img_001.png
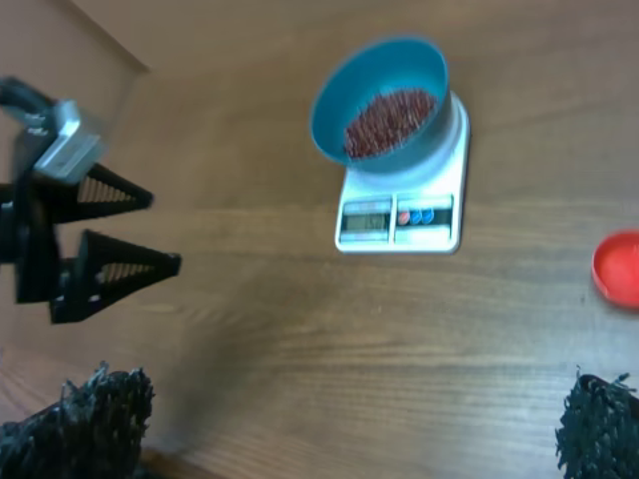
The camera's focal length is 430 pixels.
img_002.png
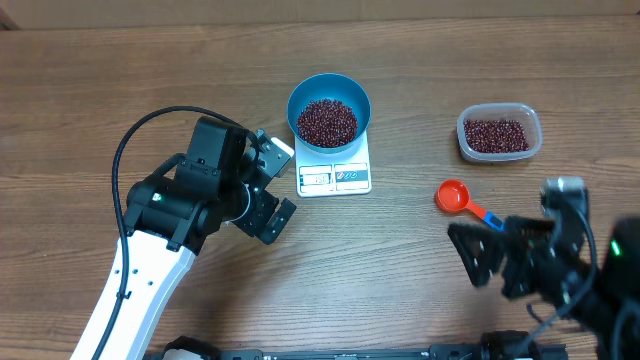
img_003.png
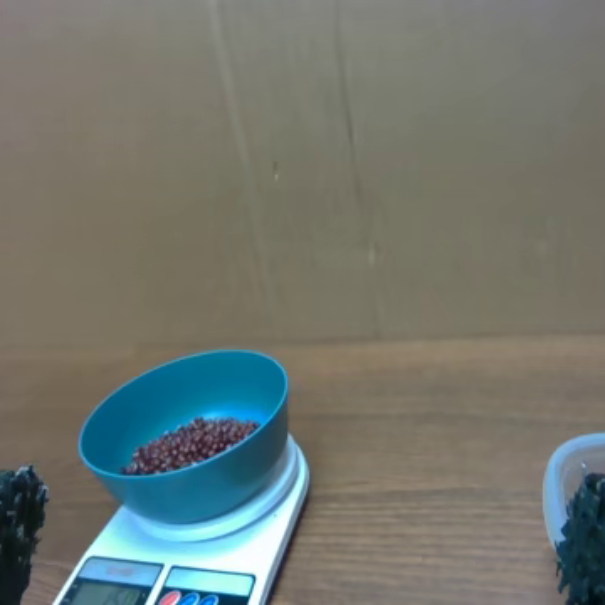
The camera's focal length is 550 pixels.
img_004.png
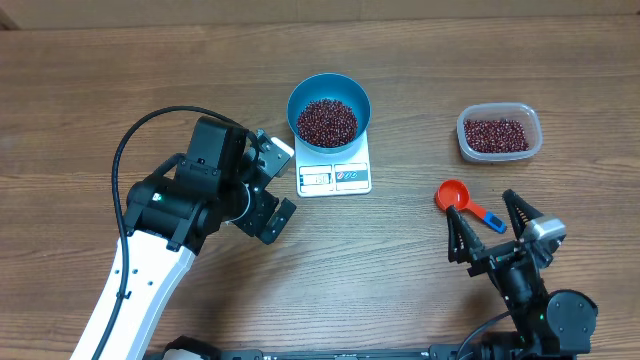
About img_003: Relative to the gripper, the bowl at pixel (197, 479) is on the left.
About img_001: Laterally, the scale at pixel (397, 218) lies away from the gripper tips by four centimetres right.
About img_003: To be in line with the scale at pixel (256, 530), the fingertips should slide four centimetres left.
